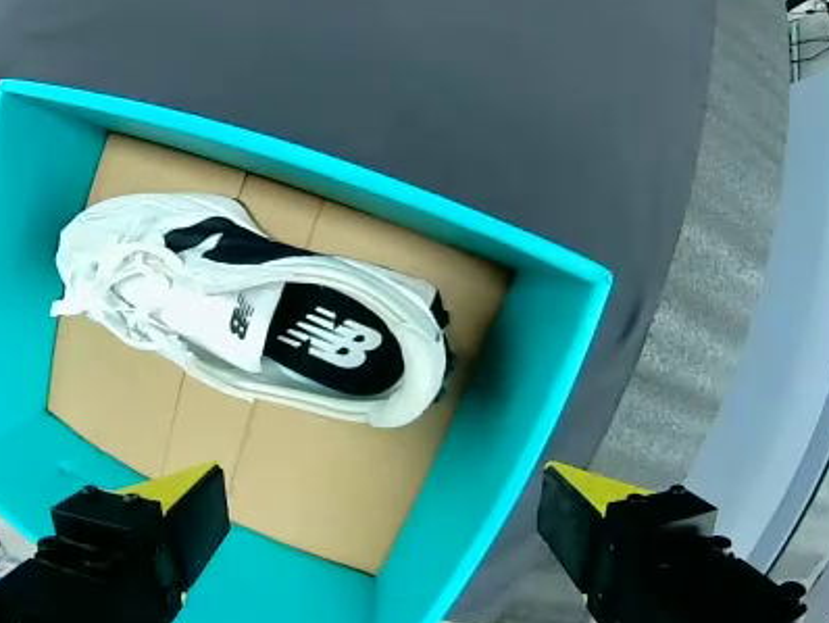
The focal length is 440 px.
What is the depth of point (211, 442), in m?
0.329
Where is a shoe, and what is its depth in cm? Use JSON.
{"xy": [267, 319], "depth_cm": 22.4}
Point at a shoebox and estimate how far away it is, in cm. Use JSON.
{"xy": [363, 524], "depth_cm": 33.3}
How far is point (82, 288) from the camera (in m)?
0.219
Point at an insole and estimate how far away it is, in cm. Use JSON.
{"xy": [328, 336], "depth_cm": 26.7}
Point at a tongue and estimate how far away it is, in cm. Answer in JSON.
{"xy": [225, 324], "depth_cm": 22.4}
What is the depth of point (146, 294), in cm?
22.4
